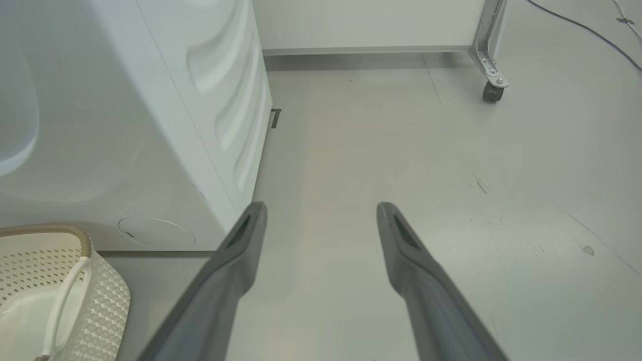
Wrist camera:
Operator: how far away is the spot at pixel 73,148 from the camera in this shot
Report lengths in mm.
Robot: ~292 mm
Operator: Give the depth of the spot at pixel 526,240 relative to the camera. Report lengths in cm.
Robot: ~48.7 cm
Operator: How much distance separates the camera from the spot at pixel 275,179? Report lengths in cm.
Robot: ~62.5 cm
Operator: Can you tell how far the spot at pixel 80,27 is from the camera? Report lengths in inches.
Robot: ~8.2 in
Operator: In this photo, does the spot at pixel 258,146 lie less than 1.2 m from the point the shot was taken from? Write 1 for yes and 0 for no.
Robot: 1
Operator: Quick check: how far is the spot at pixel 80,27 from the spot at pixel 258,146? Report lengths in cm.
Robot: ~43.2 cm
